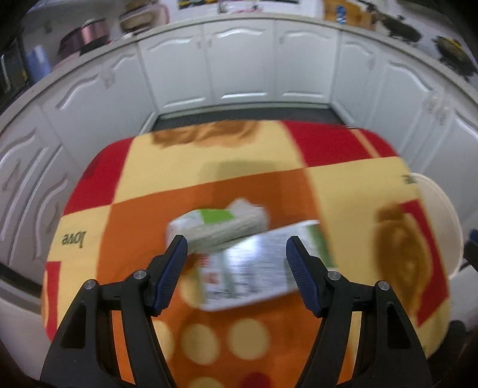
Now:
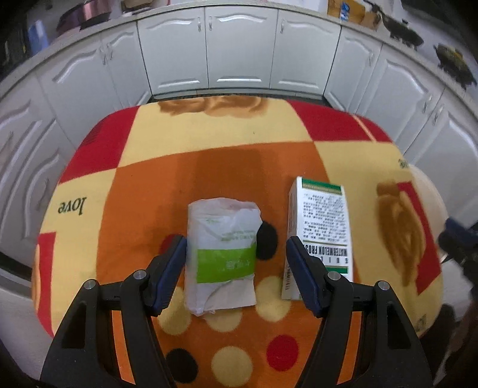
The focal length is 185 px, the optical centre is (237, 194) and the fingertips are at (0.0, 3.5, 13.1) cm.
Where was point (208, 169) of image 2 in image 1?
[194, 205]
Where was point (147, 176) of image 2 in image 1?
[138, 213]
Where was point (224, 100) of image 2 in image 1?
[214, 128]
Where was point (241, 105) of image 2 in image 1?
[231, 132]
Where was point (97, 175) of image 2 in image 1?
[94, 211]
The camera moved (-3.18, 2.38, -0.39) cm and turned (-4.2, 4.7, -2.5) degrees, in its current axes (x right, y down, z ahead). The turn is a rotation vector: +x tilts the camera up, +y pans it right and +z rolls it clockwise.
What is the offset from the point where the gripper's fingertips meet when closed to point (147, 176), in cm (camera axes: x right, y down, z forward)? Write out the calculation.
In image 1: (138, 213)
Lens distortion: too large to triangulate
Estimated depth ≈ 18.7 cm
Right of the camera ≈ -10.0 cm
Down from the camera ≈ -2.0 cm
Offset = (right, down, depth) − fingertips = (-10.0, -2.0, 18.7) − (0.0, 3.5, 13.1) = (-10.0, -5.5, 5.6) cm
Between the fingers? no
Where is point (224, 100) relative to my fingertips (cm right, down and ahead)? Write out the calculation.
In image 1: (214, 128)
Lens distortion: small
Without the rotation = (214, 128) rotated by (4.2, -4.7, 2.5) degrees = (201, 110)
Disparity in x = 201 − 224 = -23 px
Pixels from centre = 201 − 237 = -36 px
Depth = (focal length × move right − pixels from centre × move ahead) / disparity = (185 × (-3.18) − (-36) × (-0.39)) / (-23) = (-588.3 − 14.04) / (-23) = -602.34 / (-23) = 26.2 cm
Right of the camera ≈ -2.0 cm
Down from the camera ≈ -14.8 cm
Offset = (right, down, depth) − fingertips = (-2.0, -14.8, 26.2) − (0.0, 3.5, 13.1) = (-2.0, -18.3, 13.1) cm
Between the fingers? no
